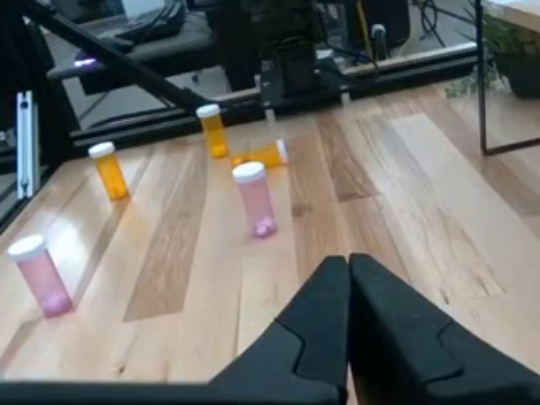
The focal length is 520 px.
Q: distance between the spot at pixel (278, 165) and the spot at pixel (49, 207)?
a) 27.8 cm
b) 14.6 cm
-> a) 27.8 cm
How much distance separates the camera from the spot at pixel (329, 349)?
a) 11.9 cm
b) 6.6 cm
-> b) 6.6 cm
How much is the distance from the spot at pixel (155, 250) to the spot at pixel (329, 349)?
a) 42.8 cm
b) 25.4 cm
-> a) 42.8 cm
How much distance separates the camera from the spot at pixel (49, 207)?
a) 62.8 cm
b) 129.0 cm
c) 265.0 cm
d) 30.6 cm
-> a) 62.8 cm
What is the true 3D distance from the spot at pixel (295, 33) to the spot at pixel (474, 362)?
a) 14.7 cm
b) 31.4 cm
c) 144.7 cm
d) 67.5 cm
-> d) 67.5 cm
the depth at the spot at pixel (278, 165)?
a) 33.2 cm
b) 58.4 cm
c) 102.7 cm
d) 180.6 cm
-> b) 58.4 cm
What's the camera's distance to the spot at pixel (474, 362)?
a) 11.6 cm
b) 6.1 cm
-> b) 6.1 cm
